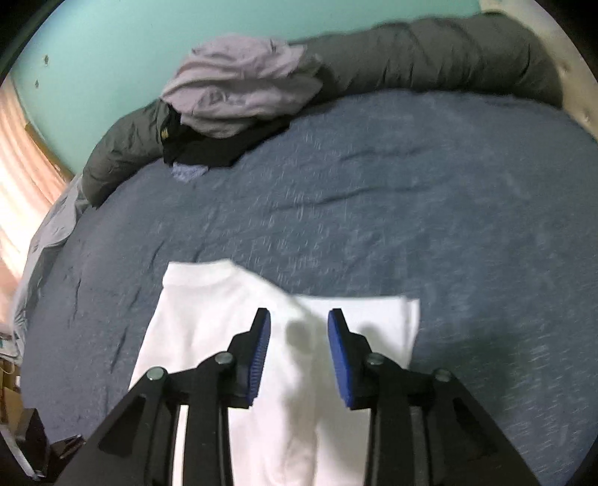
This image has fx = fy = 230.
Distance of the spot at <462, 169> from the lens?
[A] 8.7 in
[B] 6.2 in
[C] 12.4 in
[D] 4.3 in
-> [A] 8.7 in
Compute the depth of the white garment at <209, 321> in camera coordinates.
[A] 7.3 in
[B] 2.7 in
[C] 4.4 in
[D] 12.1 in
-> [A] 7.3 in
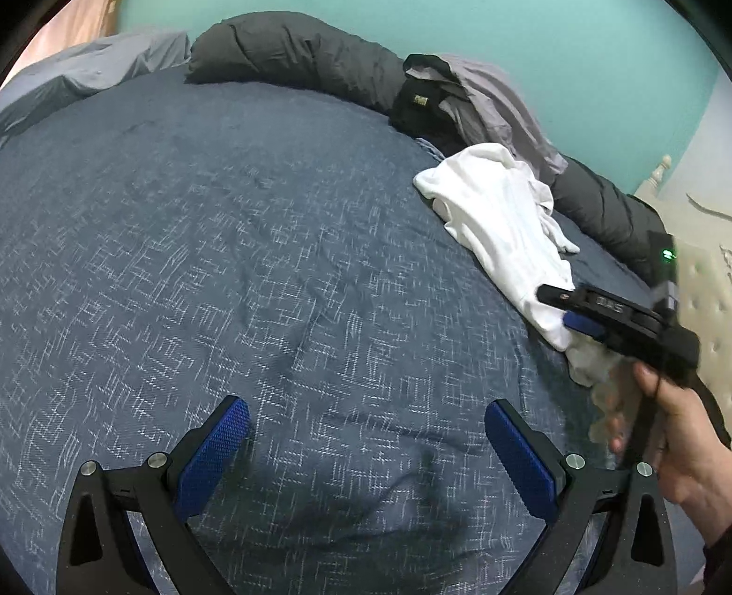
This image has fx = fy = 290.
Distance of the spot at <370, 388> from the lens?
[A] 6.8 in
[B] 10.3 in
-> [A] 6.8 in
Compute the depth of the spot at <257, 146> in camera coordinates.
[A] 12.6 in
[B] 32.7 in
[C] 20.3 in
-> [A] 12.6 in
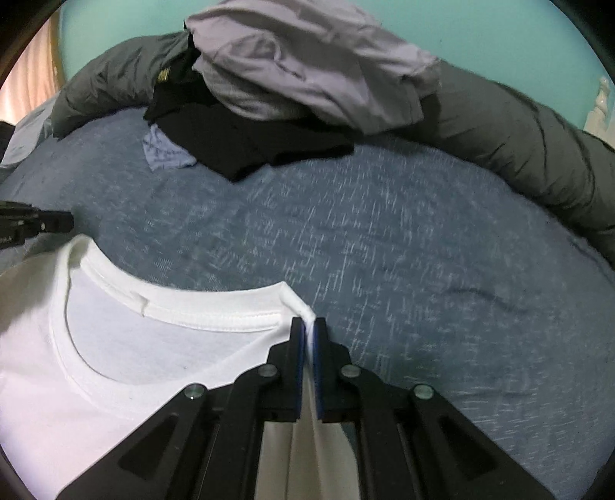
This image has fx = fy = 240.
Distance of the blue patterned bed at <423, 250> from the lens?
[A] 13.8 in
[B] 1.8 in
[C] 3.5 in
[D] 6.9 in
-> [D] 6.9 in
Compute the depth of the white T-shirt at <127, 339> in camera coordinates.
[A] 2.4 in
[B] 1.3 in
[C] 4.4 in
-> [C] 4.4 in
